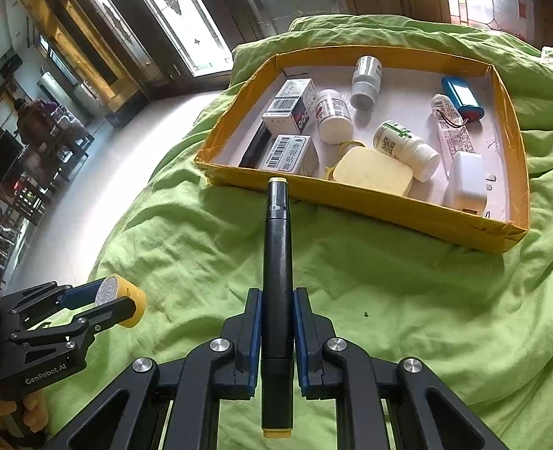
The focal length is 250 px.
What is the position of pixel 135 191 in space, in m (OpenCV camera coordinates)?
(-0.859, -0.212, 1.353)

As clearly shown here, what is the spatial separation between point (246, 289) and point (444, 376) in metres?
0.167

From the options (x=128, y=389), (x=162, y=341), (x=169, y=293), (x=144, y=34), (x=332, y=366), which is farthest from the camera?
(x=144, y=34)

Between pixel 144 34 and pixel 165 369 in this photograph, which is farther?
pixel 144 34

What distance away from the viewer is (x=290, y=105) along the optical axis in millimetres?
245

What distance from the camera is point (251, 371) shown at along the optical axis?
0.069 meters

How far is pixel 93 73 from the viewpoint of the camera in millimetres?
1745

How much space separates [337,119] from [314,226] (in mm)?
102

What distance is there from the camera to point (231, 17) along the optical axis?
3.234ft

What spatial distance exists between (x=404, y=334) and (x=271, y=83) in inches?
13.60

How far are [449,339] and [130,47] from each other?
8.363 ft

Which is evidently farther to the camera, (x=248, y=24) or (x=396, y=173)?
(x=248, y=24)

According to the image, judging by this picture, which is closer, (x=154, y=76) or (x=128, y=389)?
(x=128, y=389)

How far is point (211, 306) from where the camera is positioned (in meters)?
0.205

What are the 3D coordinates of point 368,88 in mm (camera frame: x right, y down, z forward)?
(99, -147, 229)

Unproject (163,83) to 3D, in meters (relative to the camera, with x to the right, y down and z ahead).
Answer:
(-0.998, -1.267, 1.824)

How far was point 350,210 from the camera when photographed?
0.628 ft

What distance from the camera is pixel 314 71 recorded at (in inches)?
12.36

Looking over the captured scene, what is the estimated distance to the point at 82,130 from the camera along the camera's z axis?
7.637 feet

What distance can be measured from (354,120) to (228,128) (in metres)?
0.147

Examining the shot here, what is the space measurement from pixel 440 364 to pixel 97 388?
1.078 ft

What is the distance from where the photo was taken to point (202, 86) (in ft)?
5.361

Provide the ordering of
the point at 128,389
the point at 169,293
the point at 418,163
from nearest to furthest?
1. the point at 128,389
2. the point at 418,163
3. the point at 169,293
